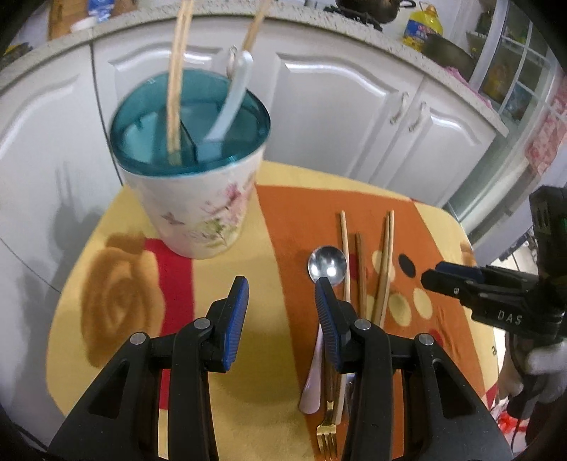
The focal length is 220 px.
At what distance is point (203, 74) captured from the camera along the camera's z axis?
14.9cm

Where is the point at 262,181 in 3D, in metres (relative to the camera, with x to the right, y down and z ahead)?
(-0.024, -0.066, 0.281)

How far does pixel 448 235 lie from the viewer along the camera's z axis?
0.301 m

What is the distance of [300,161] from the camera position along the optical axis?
0.636 metres

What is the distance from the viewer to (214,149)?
0.152 metres

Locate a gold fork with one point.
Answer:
(327,426)

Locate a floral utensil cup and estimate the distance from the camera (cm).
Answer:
(198,209), 13.4 cm

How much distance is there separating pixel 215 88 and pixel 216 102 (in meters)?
0.015

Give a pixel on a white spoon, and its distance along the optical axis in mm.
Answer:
(230, 103), 149 mm

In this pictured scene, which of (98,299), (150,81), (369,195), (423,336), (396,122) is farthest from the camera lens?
(396,122)

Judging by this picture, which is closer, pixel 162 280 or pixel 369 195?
pixel 162 280

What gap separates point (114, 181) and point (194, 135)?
2.225 feet

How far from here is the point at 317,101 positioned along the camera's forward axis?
476 mm

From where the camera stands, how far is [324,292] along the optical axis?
104mm

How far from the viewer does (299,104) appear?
48.3 centimetres

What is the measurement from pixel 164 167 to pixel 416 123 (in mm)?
668

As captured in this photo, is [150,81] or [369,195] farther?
[369,195]

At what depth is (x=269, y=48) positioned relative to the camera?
0.359 meters

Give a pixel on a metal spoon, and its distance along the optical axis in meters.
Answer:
(326, 264), 0.203 meters

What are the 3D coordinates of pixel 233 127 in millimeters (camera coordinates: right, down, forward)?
(-40, -90, 169)

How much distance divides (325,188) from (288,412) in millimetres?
270

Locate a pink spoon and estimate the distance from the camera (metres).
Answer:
(314,376), 0.151 metres
